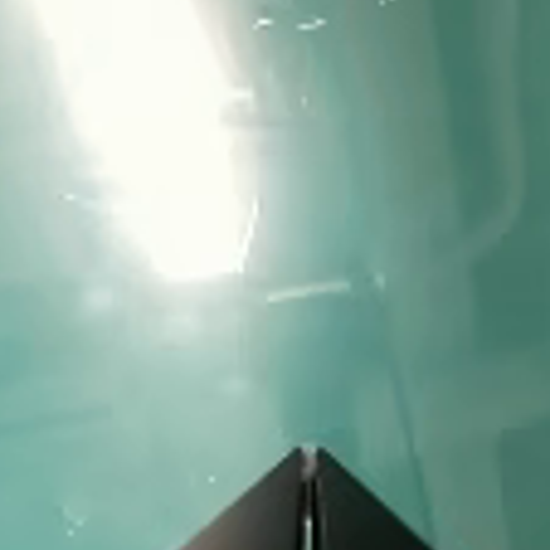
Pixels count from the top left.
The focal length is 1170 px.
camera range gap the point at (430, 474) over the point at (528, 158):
5.0 cm
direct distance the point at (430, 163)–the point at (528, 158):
2.7 cm
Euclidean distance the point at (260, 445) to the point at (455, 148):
11.6 cm
